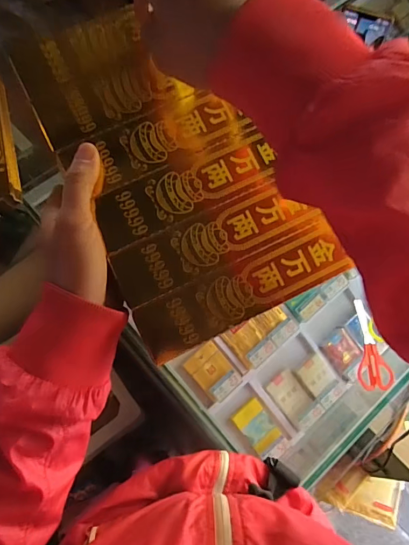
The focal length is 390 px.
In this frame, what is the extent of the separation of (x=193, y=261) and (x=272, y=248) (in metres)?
0.059

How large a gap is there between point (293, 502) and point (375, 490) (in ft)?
1.907

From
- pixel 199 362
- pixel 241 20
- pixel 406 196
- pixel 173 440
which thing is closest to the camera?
pixel 406 196

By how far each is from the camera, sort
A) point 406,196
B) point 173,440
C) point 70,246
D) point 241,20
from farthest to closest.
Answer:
point 173,440 → point 70,246 → point 241,20 → point 406,196

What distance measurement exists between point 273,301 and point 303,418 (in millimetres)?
485

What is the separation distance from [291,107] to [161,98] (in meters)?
0.151

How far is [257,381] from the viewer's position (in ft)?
2.258

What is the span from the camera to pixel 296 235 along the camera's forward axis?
0.295 meters

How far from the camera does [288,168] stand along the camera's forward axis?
7.89 inches

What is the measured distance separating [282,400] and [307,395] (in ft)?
0.146

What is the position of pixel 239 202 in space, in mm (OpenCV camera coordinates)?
(26, -52, 295)

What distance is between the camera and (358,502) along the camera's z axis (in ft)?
2.842

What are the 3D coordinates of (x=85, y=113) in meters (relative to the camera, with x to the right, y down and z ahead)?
(-0.087, -0.116, 0.291)

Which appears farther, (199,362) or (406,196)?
(199,362)

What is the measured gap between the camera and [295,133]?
0.189 m

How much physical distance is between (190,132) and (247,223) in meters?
0.080

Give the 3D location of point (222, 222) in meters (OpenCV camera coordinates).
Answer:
(0.013, -0.036, 0.291)

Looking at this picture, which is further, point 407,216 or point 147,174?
point 147,174

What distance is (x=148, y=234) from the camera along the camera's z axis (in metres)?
0.283

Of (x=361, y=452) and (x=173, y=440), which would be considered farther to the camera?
(x=173, y=440)

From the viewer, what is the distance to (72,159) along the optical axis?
280 millimetres

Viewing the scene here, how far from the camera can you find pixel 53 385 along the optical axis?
0.808 ft

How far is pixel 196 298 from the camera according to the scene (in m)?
0.280
